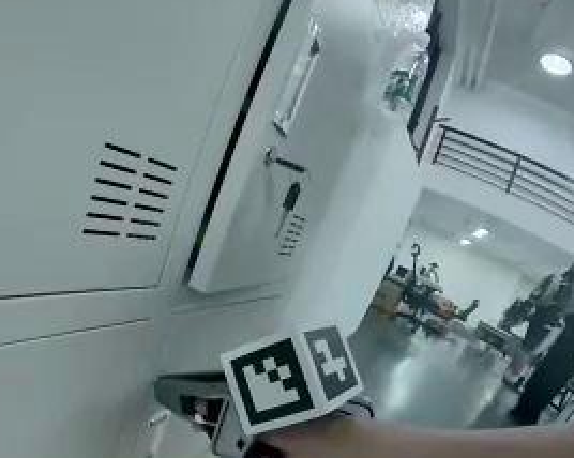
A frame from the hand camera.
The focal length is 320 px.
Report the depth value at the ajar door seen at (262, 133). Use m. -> 0.29 m.
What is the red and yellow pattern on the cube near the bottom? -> The pattern is black and white.
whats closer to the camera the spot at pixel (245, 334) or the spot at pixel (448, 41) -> The spot at pixel (245, 334).
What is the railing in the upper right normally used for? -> Keeping people from falling.
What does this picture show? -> A tilted view of a pale metal cabinet with a slightly open door, a patterned marker cube near the bottom, and a large indoor space with equipment in the background.
